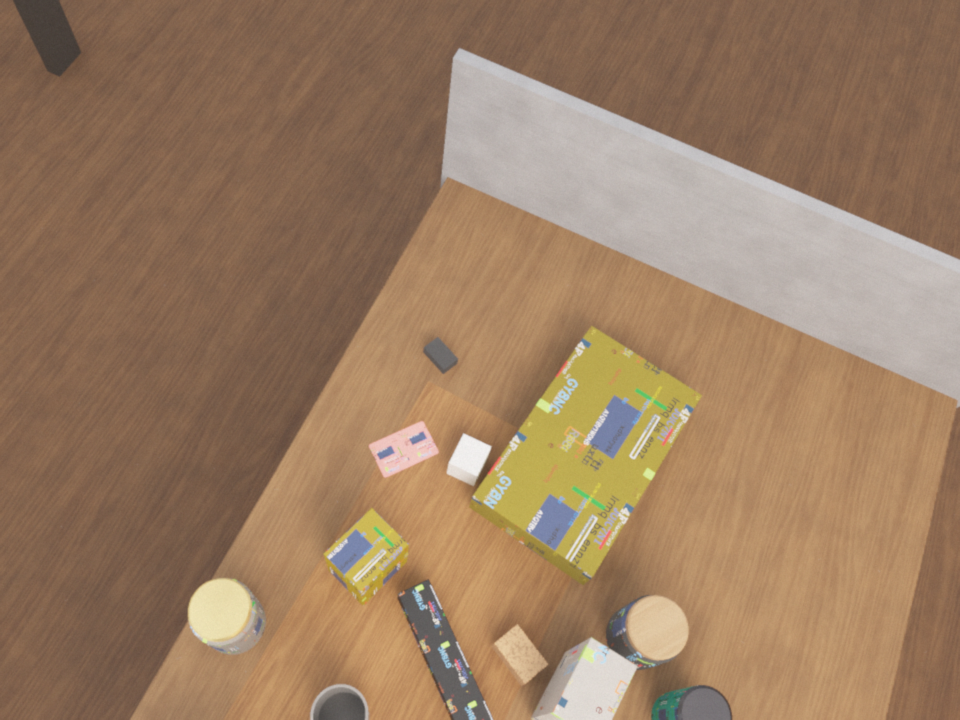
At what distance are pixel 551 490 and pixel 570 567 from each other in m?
0.104

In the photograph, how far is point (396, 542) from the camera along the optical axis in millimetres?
1094

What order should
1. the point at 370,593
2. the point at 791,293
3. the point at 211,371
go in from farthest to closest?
the point at 211,371 → the point at 791,293 → the point at 370,593

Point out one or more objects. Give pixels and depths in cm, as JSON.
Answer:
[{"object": "card", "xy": [403, 449], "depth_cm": 125.9}]

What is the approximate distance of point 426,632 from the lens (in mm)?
1123

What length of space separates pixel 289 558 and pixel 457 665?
10.46 inches

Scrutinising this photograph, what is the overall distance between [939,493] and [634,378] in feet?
3.886

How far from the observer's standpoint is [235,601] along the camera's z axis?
1031mm

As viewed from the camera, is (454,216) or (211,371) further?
(211,371)

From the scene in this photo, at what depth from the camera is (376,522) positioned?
1.102 meters

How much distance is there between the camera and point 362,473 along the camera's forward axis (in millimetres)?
1240

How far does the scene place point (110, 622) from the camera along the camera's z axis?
1.760 m

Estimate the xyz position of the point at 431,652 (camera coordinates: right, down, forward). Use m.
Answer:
(-0.061, 0.369, 1.114)

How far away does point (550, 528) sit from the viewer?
3.838ft

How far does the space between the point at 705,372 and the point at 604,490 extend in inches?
11.28

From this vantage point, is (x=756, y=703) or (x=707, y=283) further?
(x=707, y=283)

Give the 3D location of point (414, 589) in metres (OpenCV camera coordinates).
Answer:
(-0.085, 0.297, 1.144)

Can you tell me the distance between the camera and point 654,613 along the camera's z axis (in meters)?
1.089
